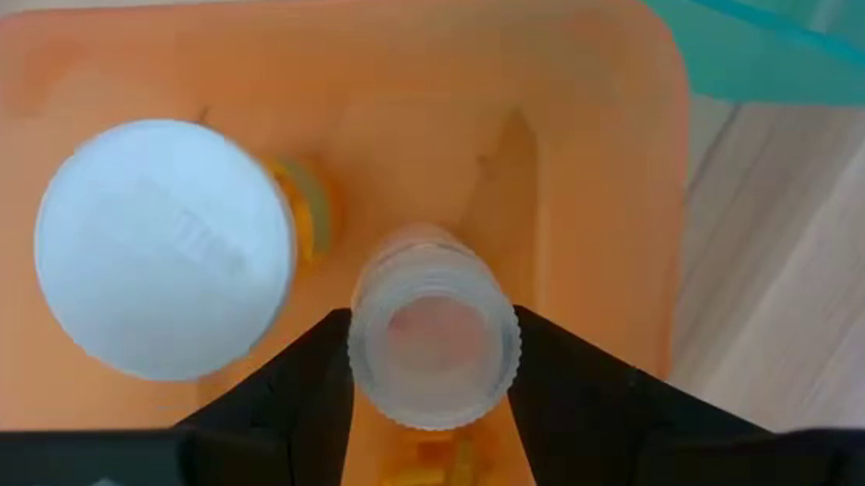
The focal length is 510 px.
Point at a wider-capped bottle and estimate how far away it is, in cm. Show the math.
Pixel: (166, 248)
Edge pixels: (42, 203), (287, 295)
Size in pixels = √((287 - 42)² + (295 - 203)²) = 262 px
True size ≈ 4.3 cm
Depth = focal length · true size / size in pixels = 510 · 4.3 / 262 = 8.4 cm
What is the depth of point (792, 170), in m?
0.138
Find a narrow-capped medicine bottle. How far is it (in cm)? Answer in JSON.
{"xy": [431, 344], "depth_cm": 9.0}
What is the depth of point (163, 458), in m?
0.035
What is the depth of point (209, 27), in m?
0.145
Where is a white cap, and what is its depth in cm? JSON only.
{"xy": [373, 366], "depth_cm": 9.1}
